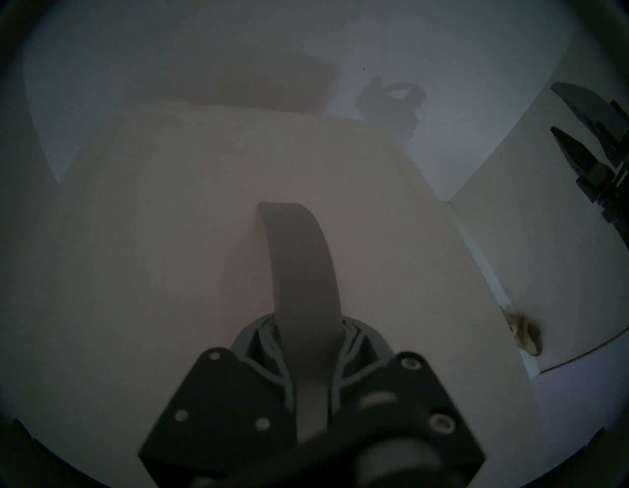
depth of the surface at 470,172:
61.2 cm.
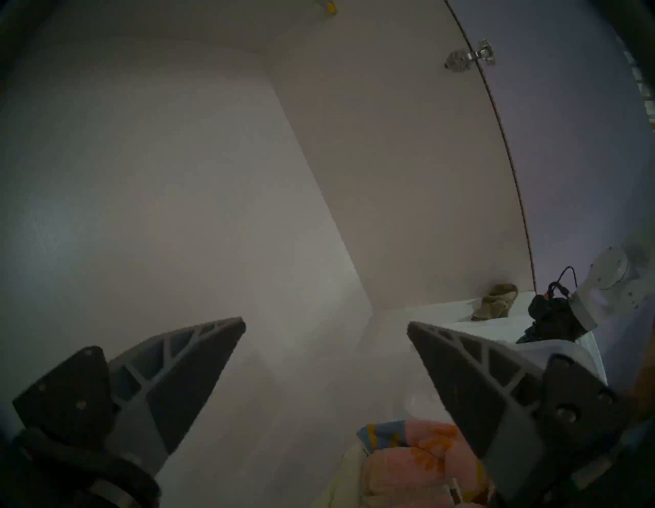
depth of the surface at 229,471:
37.0 cm.
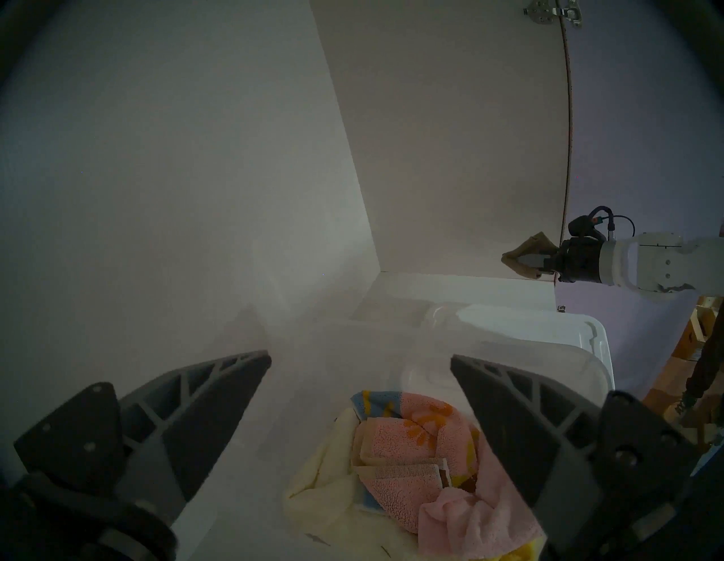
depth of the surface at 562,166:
53.8 cm.
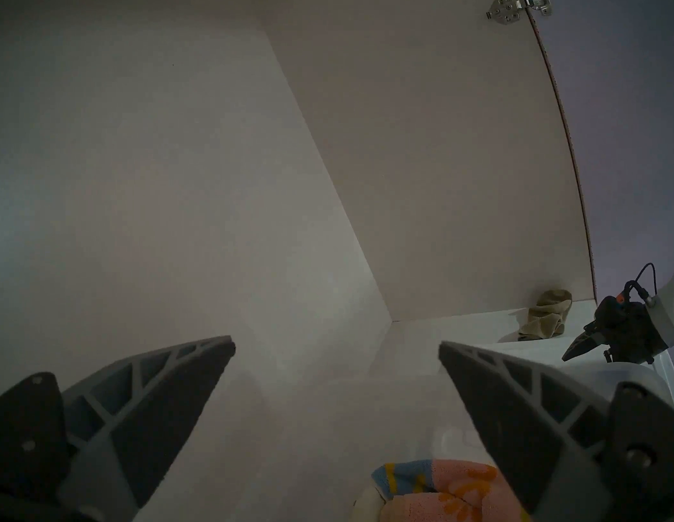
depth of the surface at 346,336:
73.0 cm.
